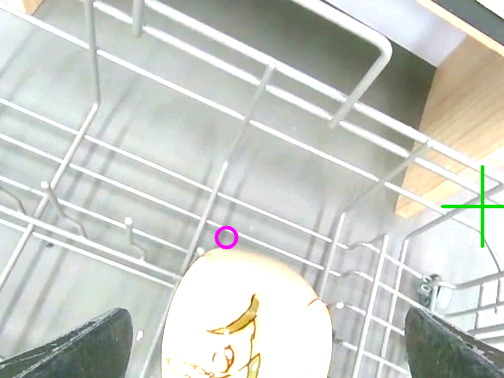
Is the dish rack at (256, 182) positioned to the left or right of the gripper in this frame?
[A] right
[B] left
B
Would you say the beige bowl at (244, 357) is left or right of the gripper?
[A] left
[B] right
A
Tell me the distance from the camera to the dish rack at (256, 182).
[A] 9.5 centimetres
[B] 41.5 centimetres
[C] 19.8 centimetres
B
